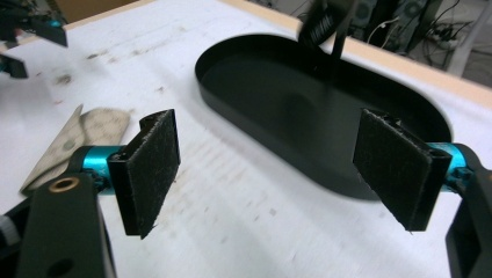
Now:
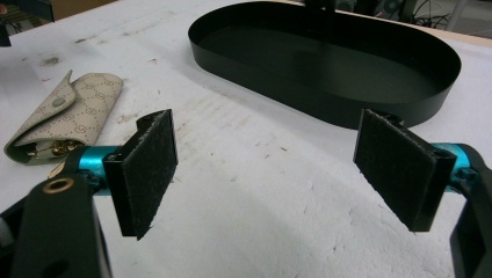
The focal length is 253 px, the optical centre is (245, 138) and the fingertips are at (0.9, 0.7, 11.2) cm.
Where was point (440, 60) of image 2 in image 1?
[436, 124]
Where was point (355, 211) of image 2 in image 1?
out of view
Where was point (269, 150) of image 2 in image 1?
[260, 211]
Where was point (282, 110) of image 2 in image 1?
[276, 166]
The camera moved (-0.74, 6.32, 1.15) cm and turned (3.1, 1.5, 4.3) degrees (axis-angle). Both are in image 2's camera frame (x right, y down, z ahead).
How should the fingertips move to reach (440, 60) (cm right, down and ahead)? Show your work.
In image 1: (436, 124)
Lens distortion: small
With the camera's turn undone = (436, 124) rotated by (-3.1, -1.5, -4.3) degrees = (424, 124)
Parallax in y = 124 − 60 = 64 px
Pixels from centre = 124 − 138 = -14 px
Depth = (focal length × move down − pixels from centre × move ahead) ÷ parallax = (253 × 6.32 − (-14) × 1.15) ÷ 64 = (1598.96 − (-16.1)) ÷ 64 = 1615.06 ÷ 64 = 25.2 cm
Right of the camera ≈ 19.6 cm
Down from the camera ≈ -7.9 cm
Offset = (right, down, depth) − fingertips = (19.6, -7.9, 25.2) − (0.9, 0.7, 11.2) = (18.7, -8.6, 14.0) cm
Between the fingers? no
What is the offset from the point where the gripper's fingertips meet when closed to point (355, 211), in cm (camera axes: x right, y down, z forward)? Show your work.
In image 1: out of view, so can't triangulate
Depth ≈ 15.6 cm
Right of the camera = (x − centre x) × depth ÷ focal length = (355 − 245) × 15.6 ÷ 253 = 6.8 cm
Down from the camera = (y − centre y) × depth ÷ focal length = (211 − 138) × 15.6 ÷ 253 = 4.5 cm
Offset = (right, down, depth) − fingertips = (6.8, 4.5, 15.6) − (0.9, 0.7, 11.2) = (5.9, 3.8, 4.4) cm
Between the fingers? no
